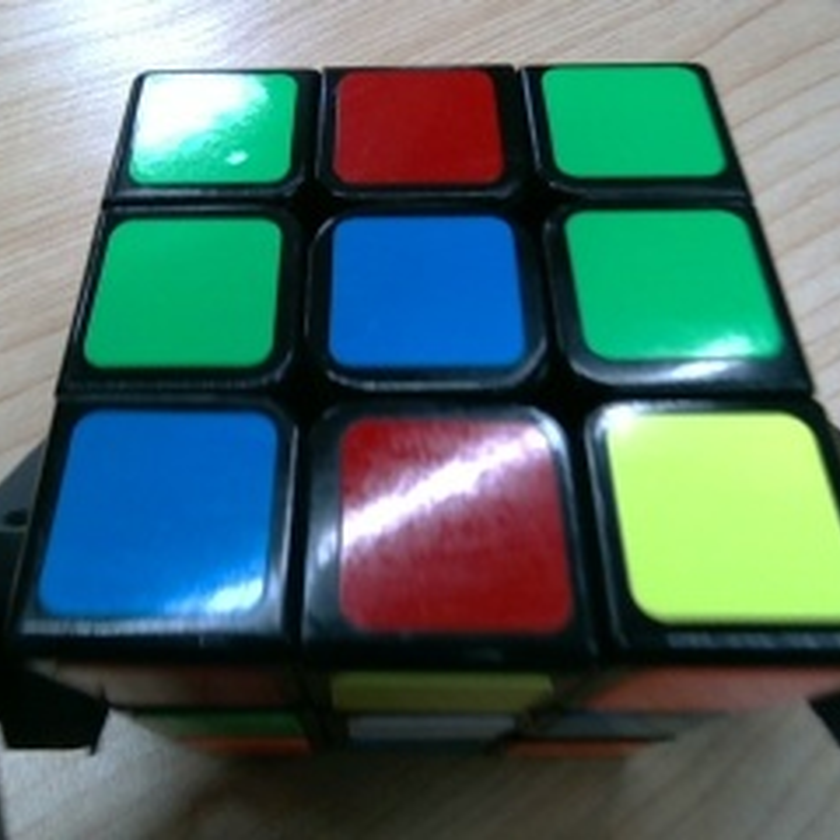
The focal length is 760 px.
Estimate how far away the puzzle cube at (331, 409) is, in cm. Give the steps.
True size ≈ 6.4 cm
Edge pixels: (57, 409), (817, 409)
Size in pixels = 817 − 57 = 760 px
Distance from the camera = focal length × true size ÷ size in pixels = 760 × 6.4 ÷ 760 = 6.4 cm
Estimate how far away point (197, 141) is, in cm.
8.1
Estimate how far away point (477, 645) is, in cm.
5.4
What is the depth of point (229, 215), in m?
0.08
